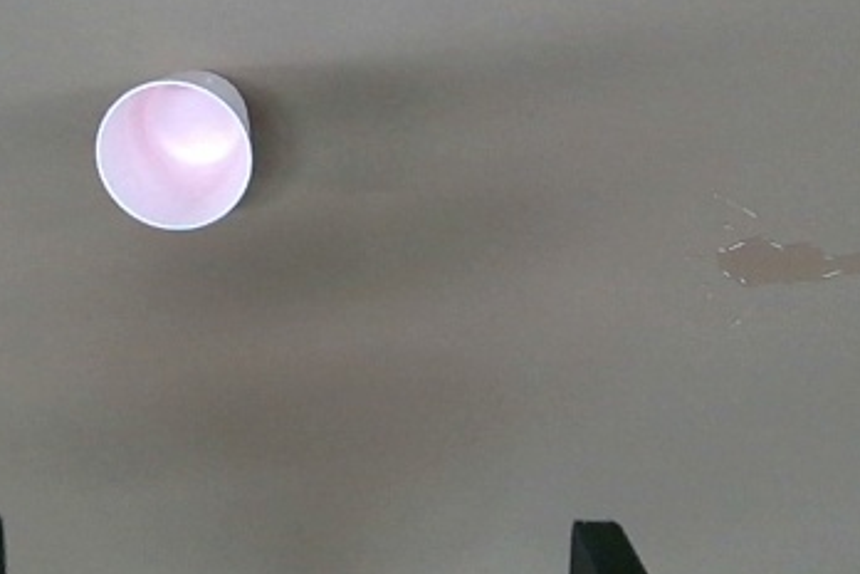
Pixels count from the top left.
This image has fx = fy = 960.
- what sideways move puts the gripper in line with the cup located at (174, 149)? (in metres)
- left: 0.090 metres
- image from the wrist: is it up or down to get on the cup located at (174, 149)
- up
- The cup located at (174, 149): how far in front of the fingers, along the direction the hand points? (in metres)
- approximately 0.376 metres
